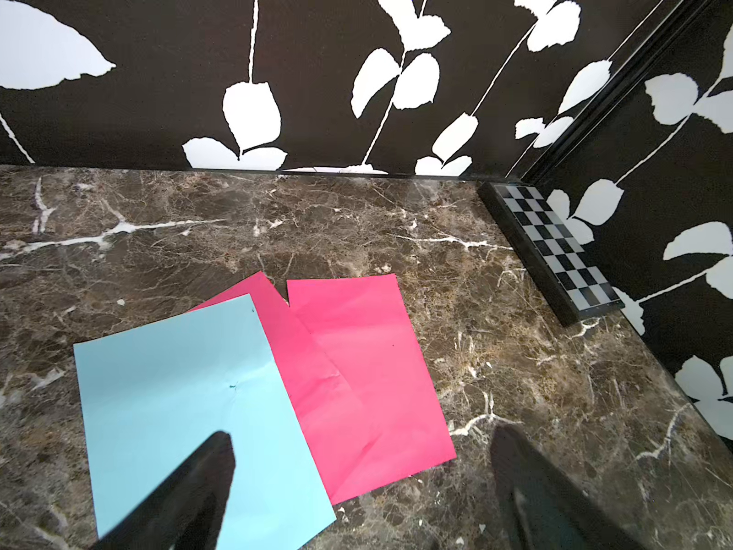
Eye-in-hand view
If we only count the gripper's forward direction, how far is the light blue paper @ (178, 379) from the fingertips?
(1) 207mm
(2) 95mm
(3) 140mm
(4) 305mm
3
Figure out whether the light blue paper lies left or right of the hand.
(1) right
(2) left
2
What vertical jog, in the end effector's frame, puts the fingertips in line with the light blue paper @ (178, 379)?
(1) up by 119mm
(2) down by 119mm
2
